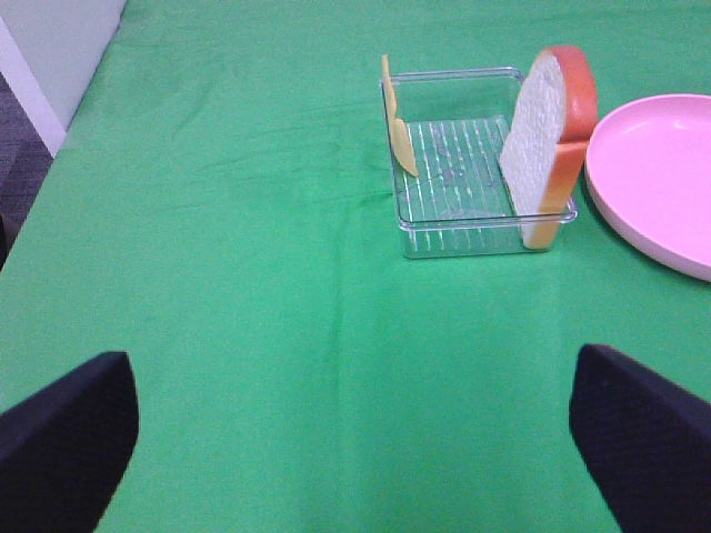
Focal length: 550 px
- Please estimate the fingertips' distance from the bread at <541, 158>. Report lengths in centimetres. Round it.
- 32 centimeters
